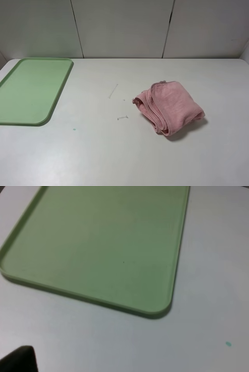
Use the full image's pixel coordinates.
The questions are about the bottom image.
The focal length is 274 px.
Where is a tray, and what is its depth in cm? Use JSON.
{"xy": [97, 244], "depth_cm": 43.8}
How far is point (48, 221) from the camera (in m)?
0.450
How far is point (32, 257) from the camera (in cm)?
40.8
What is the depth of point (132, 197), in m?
0.509
